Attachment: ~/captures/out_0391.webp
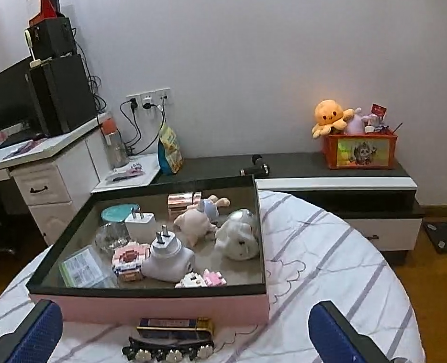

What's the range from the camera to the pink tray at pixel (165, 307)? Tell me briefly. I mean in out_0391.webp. The depth is 27.0 centimeters.
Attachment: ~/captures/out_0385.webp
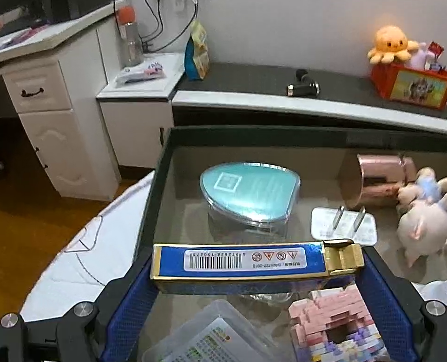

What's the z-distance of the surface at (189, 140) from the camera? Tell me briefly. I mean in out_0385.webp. 21.8 centimeters from the camera.
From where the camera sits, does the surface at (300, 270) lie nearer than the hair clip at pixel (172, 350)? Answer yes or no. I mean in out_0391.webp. no
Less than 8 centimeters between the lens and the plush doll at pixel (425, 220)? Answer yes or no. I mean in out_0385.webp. no
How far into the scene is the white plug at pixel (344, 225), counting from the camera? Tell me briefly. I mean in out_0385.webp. The depth is 15.2 centimeters.
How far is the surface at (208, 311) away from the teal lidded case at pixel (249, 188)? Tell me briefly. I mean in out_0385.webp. I get 8.9 centimeters.
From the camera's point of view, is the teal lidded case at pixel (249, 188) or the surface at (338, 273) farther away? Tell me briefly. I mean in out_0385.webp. The teal lidded case at pixel (249, 188), it's more distant.
